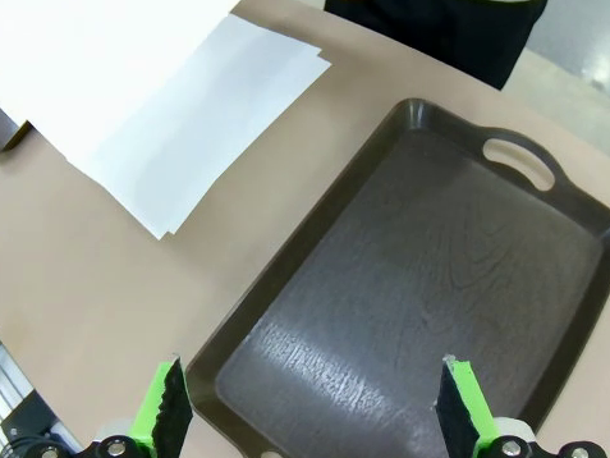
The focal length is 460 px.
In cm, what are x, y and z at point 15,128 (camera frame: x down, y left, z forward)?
(-15.2, 43.4, 58.7)

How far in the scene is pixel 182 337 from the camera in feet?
1.440

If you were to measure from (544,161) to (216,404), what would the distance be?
1.324 ft

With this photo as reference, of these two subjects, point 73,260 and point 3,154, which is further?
point 3,154

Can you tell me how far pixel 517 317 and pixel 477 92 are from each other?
26.8 cm

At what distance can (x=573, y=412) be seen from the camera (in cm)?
36.0

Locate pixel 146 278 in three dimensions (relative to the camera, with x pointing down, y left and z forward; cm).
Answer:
(5.2, 16.9, 46.9)

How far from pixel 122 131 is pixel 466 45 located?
51.8cm

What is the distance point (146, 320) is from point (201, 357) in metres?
0.086

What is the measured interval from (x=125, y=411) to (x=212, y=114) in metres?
0.352

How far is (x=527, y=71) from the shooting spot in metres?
1.610

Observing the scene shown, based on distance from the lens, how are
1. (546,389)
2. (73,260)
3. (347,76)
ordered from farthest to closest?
1. (347,76)
2. (73,260)
3. (546,389)

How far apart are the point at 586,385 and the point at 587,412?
0.027 metres

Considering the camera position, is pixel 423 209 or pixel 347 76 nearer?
pixel 423 209

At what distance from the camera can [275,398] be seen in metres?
0.402

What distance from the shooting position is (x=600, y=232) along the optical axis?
0.411 metres

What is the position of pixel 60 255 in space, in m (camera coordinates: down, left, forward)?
(0.030, 0.291, 0.496)

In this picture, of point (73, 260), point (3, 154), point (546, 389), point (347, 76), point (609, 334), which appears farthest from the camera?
point (3, 154)

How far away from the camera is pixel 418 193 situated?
0.460 m

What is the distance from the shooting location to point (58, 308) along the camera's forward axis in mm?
469

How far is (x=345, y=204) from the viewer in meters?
0.462

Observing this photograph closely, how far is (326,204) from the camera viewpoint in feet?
1.463

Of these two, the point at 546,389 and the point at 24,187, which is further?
the point at 24,187
